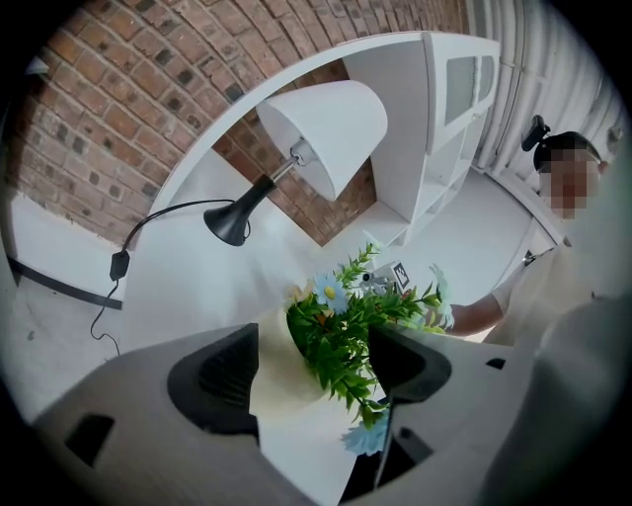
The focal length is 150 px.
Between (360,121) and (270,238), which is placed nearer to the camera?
(360,121)

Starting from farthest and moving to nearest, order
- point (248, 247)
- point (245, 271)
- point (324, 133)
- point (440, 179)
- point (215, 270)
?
point (440, 179) → point (248, 247) → point (245, 271) → point (215, 270) → point (324, 133)

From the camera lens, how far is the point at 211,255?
0.196m

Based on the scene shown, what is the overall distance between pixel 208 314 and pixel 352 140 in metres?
0.289

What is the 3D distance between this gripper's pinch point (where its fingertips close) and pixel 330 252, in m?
0.689

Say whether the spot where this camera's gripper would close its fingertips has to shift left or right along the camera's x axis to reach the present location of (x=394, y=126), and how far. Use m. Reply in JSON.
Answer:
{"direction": "right", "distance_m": 0.220}

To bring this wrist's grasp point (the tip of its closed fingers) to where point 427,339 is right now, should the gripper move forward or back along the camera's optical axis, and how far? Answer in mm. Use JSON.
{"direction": "back", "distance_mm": 50}

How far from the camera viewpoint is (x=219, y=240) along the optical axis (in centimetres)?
23.4

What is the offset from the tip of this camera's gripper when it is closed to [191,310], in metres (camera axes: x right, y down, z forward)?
(-0.133, 0.006, 0.007)

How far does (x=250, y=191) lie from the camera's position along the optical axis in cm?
24.7

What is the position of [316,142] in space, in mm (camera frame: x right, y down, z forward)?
(0, -131, 156)

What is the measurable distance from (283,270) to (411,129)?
51.4 centimetres

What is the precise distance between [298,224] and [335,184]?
1.725 ft

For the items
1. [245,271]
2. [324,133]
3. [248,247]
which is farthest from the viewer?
[248,247]

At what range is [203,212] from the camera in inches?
9.24

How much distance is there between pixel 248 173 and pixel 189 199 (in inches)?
10.36

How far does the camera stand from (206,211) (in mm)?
237

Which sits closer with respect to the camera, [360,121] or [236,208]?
[360,121]

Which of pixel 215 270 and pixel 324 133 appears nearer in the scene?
pixel 324 133

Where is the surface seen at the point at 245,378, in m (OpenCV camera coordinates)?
(-0.045, 0.080, 0.071)

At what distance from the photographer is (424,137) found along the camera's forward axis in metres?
0.276

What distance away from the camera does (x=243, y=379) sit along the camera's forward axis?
0.069 m

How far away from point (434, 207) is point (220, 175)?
1.145 m

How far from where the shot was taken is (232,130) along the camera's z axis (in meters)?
0.311

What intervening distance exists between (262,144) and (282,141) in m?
0.182

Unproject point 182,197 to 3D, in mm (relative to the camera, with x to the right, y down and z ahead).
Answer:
(-237, -96, 201)

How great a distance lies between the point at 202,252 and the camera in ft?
0.600
